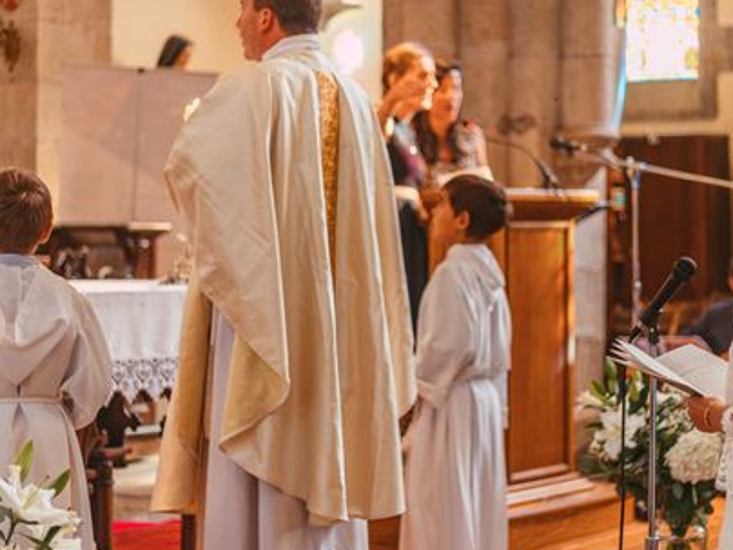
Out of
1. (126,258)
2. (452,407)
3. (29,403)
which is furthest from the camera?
(126,258)

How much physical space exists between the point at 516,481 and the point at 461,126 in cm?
156

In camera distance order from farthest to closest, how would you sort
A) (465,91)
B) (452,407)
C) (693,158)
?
(693,158), (465,91), (452,407)

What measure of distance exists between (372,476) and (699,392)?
4.12 ft

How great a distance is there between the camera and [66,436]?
4.67 metres

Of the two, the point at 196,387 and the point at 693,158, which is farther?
the point at 693,158

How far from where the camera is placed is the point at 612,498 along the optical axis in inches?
332

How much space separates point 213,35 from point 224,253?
10.8 meters

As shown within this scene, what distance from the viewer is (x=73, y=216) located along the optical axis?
1262cm

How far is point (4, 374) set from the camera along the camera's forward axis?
15.0 ft

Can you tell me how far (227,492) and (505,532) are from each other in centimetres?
180

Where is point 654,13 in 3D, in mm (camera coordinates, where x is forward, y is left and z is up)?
(17713, -2741, 2490)

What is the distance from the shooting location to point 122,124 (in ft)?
40.8

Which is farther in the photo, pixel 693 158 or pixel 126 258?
pixel 693 158

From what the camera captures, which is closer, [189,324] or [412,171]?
[189,324]

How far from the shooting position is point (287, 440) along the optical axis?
4.73m

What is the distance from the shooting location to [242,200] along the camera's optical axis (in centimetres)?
469

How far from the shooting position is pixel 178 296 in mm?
6333

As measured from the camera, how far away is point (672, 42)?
17.6 meters

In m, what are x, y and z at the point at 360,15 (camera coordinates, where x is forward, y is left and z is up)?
(16.86, 0.06, 2.35)

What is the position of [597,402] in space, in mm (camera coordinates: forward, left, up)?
(6656, -824, -452)

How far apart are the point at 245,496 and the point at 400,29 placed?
5394 millimetres

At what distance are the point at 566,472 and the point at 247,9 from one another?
413 centimetres
